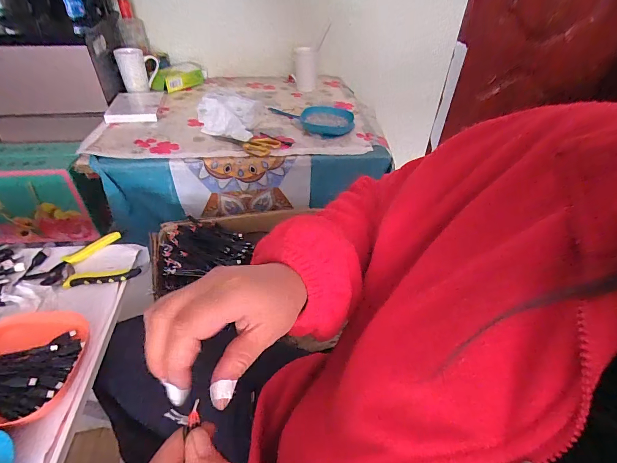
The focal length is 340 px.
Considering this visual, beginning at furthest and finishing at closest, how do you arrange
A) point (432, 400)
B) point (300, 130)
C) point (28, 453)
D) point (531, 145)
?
point (300, 130)
point (28, 453)
point (531, 145)
point (432, 400)

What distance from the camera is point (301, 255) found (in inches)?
11.39

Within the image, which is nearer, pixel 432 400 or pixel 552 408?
pixel 552 408

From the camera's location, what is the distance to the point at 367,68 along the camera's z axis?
4.248 ft

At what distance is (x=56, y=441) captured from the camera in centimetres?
33.9

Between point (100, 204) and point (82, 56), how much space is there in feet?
1.200

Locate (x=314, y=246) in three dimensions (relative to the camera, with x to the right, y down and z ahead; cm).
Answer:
(0.5, 1.3, 29.4)

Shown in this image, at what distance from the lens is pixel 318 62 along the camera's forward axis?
116.7cm

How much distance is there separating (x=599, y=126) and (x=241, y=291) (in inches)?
9.59

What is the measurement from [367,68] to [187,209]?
890 millimetres

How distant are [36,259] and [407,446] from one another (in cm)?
59.7

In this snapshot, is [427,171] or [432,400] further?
[427,171]

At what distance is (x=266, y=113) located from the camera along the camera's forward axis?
945mm

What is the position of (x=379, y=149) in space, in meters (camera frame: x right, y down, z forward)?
(0.173, -0.200, 0.836)

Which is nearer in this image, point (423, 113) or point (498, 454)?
point (498, 454)

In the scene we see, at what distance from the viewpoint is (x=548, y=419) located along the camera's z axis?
0.513 feet

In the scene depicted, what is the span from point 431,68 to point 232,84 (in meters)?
0.890

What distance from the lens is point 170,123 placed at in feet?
2.900

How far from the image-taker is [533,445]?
157 millimetres

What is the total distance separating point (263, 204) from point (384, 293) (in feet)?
1.962

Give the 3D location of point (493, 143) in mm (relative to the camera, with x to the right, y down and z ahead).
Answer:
(140, -66, 259)

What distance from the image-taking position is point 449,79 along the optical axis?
141.9 centimetres

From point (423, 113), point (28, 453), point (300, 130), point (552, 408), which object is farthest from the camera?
point (423, 113)
